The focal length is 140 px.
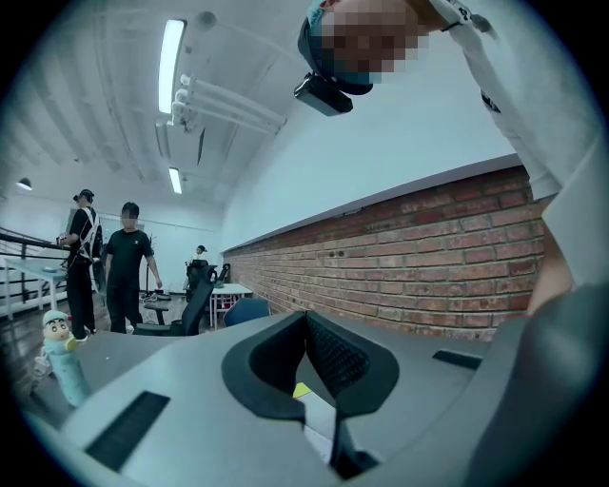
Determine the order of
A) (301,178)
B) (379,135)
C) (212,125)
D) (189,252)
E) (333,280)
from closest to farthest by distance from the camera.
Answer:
(379,135), (333,280), (301,178), (212,125), (189,252)

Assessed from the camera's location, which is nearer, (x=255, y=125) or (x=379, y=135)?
(x=379, y=135)

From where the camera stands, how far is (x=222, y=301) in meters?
1.71

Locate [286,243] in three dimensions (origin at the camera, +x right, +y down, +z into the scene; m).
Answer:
(-0.172, 0.024, 1.348)

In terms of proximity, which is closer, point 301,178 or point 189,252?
point 301,178

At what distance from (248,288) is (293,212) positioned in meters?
1.59

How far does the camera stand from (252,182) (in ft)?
7.12

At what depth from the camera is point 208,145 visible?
7.247 ft

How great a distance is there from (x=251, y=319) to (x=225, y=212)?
4005mm

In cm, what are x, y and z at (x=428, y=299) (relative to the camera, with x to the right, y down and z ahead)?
(50.4, 23.6, 45.8)

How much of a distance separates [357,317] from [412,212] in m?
0.59

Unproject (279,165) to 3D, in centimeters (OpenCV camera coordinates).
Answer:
(-27.6, -80.9, 142.6)

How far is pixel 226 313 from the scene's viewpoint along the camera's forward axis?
1.14 m

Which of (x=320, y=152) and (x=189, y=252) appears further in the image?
(x=189, y=252)

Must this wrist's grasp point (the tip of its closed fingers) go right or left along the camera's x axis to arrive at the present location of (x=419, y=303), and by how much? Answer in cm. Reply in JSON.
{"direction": "right", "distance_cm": 46.9}

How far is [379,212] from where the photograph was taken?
69.1 centimetres

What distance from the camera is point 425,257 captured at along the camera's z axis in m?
0.50

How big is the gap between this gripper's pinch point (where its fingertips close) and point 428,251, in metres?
0.63

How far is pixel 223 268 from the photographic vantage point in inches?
138.22

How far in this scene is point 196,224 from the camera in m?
4.13

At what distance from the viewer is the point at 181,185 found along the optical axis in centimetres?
296.2

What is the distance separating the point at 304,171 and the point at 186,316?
5.588ft

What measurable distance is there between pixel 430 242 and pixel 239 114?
220.1 cm

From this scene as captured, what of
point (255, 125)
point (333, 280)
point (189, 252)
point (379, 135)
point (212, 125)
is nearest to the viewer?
point (379, 135)

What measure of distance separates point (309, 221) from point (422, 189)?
687mm

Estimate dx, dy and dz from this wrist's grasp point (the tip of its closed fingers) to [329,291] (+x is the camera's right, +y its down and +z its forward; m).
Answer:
(0.146, 0.262, 0.758)

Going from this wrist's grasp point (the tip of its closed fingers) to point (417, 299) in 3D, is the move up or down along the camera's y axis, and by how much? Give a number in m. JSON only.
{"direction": "down", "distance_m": 0.191}
